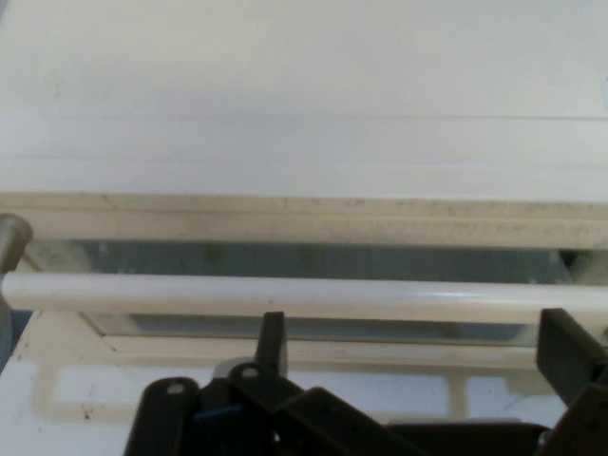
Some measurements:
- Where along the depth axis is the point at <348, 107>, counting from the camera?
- Approximately 36.7 centimetres.
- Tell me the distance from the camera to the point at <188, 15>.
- Approximately 40.9 centimetres.
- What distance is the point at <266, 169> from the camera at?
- Approximately 33.9 centimetres.
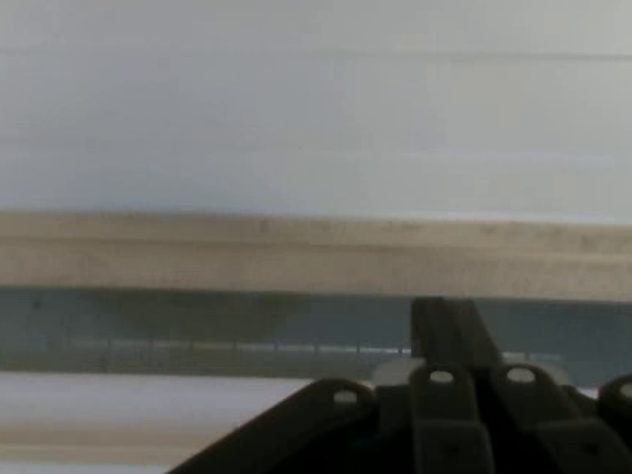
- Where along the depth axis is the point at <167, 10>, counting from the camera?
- Approximately 30.4 centimetres.
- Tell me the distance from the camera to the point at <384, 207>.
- Approximately 26.4 centimetres.
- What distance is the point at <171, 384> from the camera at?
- Approximately 25.5 centimetres.
